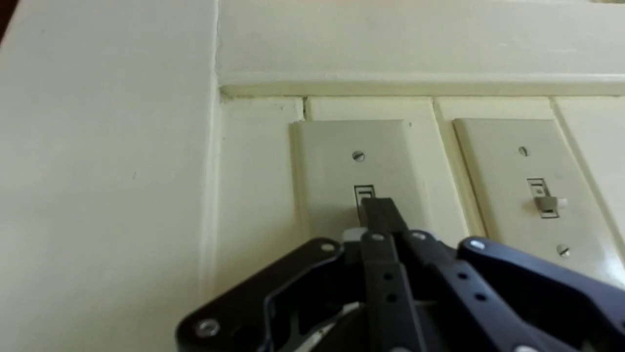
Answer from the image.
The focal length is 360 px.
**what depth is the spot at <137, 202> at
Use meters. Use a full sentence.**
The camera sees the spot at <137, 202> at a depth of 0.153 meters.

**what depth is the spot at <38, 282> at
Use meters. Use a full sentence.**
The camera sees the spot at <38, 282> at a depth of 0.134 meters.

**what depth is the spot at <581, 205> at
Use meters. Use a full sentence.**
The camera sees the spot at <581, 205> at a depth of 0.191 meters.

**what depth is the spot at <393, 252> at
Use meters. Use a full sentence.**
The camera sees the spot at <393, 252> at a depth of 0.117 meters.

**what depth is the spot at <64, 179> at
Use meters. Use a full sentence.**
The camera sees the spot at <64, 179> at a depth of 0.154 meters.

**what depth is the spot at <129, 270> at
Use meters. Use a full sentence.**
The camera sees the spot at <129, 270> at a depth of 0.140 meters.

